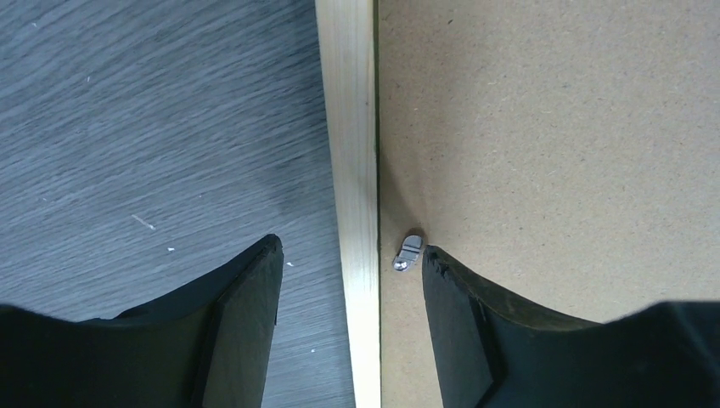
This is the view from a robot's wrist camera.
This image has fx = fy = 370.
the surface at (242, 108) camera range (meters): 0.131
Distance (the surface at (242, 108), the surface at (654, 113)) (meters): 0.140
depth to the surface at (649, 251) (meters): 0.156
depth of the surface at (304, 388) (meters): 0.247
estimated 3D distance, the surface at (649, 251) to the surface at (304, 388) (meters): 0.213
